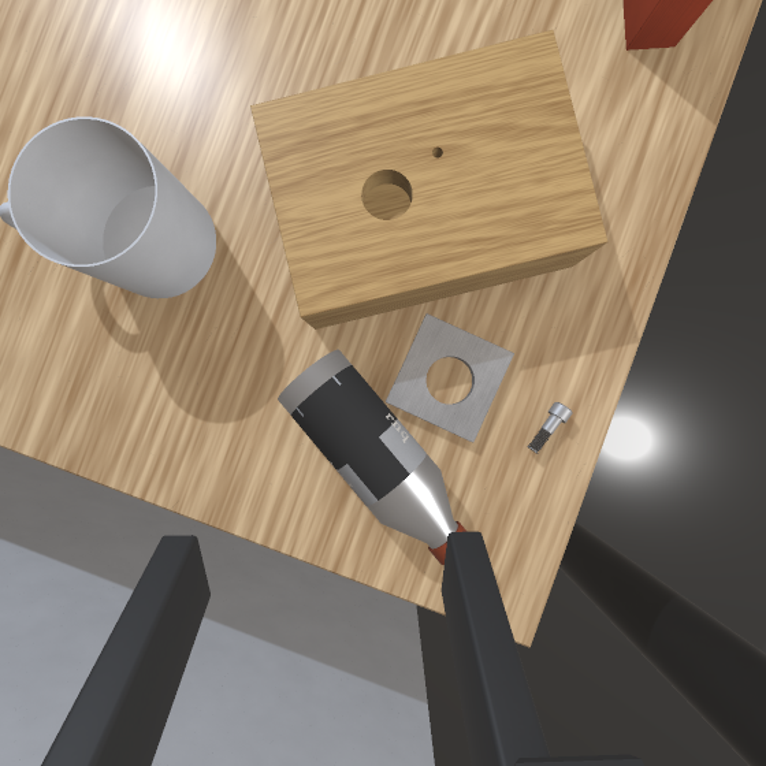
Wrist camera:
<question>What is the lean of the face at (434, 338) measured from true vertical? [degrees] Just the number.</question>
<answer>90</answer>
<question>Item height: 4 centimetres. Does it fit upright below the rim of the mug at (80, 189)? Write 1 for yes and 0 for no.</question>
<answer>1</answer>
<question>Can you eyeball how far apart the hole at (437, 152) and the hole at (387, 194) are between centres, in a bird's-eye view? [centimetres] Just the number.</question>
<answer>4</answer>
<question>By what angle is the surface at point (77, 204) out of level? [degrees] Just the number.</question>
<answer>90</answer>
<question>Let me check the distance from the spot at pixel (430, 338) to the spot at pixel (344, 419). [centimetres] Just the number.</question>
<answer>10</answer>
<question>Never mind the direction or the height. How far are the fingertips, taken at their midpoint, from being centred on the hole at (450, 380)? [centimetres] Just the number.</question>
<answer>8</answer>
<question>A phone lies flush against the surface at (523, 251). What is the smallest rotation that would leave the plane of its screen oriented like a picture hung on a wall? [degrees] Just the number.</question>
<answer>90</answer>
